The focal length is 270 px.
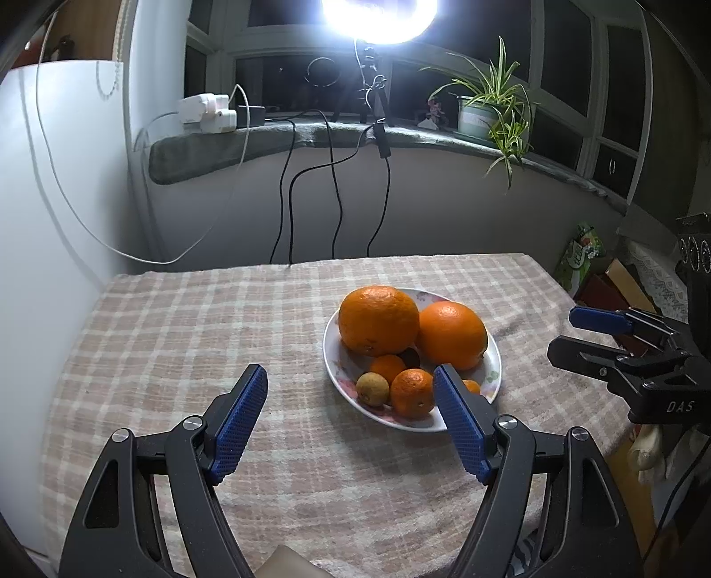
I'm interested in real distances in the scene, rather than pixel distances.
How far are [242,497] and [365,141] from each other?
20.50 inches

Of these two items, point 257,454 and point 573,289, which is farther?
point 573,289

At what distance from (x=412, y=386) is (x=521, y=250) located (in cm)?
68.5

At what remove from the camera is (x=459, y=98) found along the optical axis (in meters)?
0.499

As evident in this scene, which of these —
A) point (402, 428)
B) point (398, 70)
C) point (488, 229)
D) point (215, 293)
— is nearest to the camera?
point (402, 428)

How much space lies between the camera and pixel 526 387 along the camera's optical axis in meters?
0.246

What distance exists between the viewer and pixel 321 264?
412mm

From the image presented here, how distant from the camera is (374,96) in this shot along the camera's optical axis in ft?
1.396

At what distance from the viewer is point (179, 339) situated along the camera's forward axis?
10.65 inches

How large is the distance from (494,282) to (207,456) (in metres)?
0.452

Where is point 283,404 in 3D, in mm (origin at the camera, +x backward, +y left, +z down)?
(-230, 61, 99)

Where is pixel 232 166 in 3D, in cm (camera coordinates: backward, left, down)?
(-41.8, 21.1, -23.0)

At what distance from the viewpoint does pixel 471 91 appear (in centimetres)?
47.6

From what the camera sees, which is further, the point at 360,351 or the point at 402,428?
the point at 360,351

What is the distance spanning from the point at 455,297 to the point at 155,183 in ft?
1.870

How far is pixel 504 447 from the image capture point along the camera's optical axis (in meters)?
0.063

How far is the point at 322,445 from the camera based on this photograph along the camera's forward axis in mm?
200

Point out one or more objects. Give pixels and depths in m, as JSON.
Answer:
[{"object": "table", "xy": [178, 337], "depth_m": 0.272}, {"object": "flowered plate", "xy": [490, 378], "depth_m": 0.229}]
